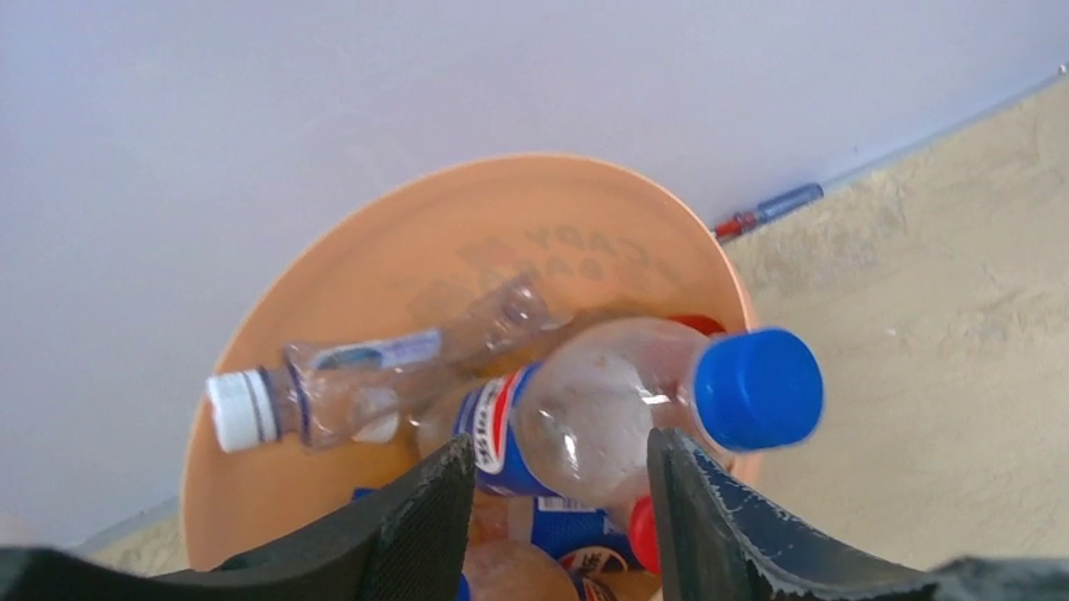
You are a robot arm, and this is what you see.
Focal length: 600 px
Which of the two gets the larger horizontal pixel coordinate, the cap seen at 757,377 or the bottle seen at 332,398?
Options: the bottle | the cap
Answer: the cap
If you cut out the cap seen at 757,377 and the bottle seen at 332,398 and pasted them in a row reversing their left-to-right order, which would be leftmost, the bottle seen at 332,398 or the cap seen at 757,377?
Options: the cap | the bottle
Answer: the cap
